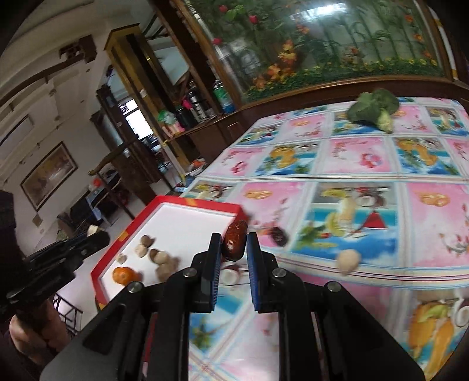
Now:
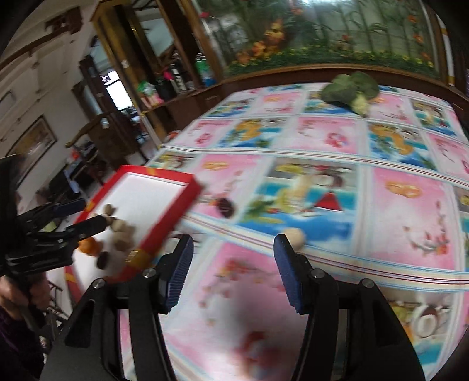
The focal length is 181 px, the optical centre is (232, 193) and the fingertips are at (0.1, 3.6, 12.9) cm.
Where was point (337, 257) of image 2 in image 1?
[388, 271]
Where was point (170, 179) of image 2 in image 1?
[211, 210]
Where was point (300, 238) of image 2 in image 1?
[356, 258]
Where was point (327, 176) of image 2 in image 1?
[369, 197]
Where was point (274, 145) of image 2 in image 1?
[313, 171]
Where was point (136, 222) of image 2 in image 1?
[179, 254]
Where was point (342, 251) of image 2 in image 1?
[391, 265]
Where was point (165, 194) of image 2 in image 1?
[209, 224]
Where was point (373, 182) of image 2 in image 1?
[408, 197]
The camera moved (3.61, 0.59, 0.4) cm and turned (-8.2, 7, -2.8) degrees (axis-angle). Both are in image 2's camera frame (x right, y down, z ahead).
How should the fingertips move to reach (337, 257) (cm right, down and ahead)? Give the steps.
Match in image 1: (388, 271)
Lens distortion: too large to triangulate
Depth by eye ≈ 13.3 cm
Right of the camera ≈ 9.3 cm
Down from the camera ≈ 5.7 cm
Offset = (right, down, depth) - fingertips = (9.3, 5.7, 13.3) - (0.1, 3.6, 12.9) = (9.2, 2.1, 0.4) cm
Between the fingers? no
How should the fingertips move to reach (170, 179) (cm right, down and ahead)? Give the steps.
Match in image 1: (211, 210)
Lens distortion: too large to triangulate
Depth by eye ≈ 29.8 cm
Right of the camera ≈ -10.7 cm
Down from the camera ≈ -2.3 cm
Offset = (right, down, depth) - fingertips = (-10.7, -2.3, 29.8) - (0.1, 3.6, 12.9) = (-10.8, -5.9, 16.9) cm
Between the fingers? no
